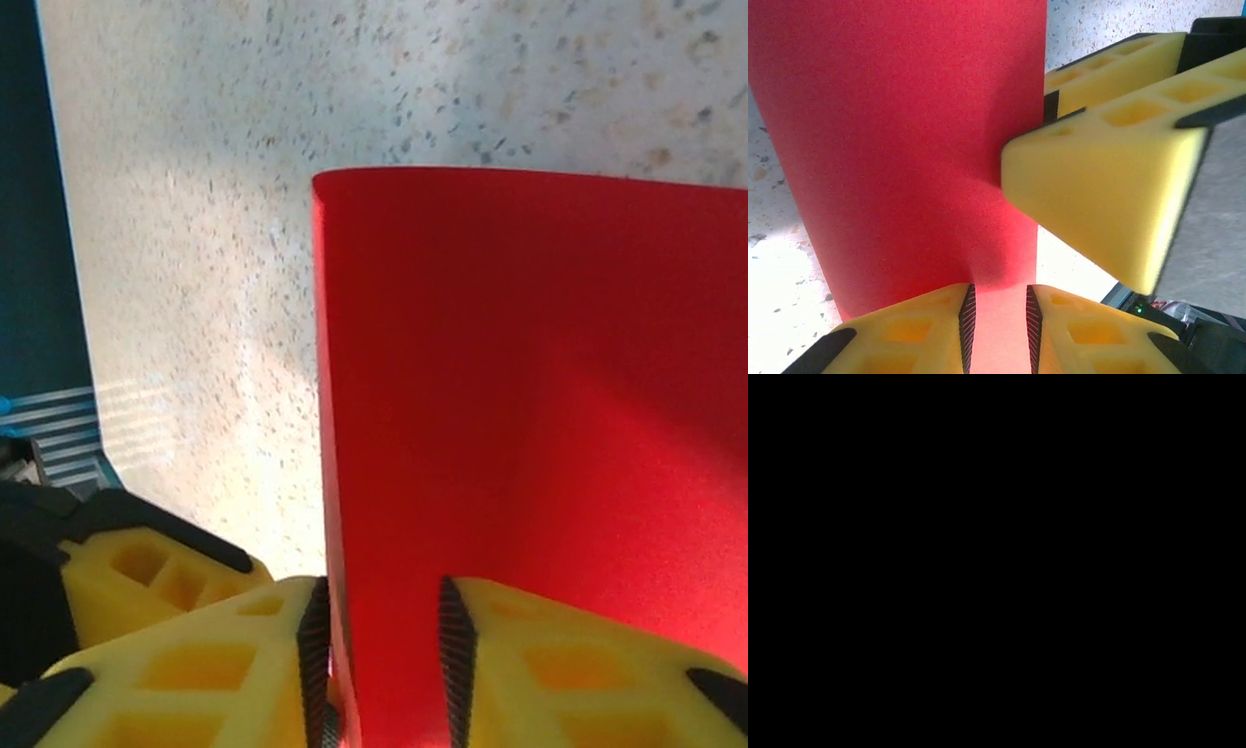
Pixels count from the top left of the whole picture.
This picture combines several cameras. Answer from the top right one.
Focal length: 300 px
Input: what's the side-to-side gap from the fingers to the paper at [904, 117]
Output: 21 mm left
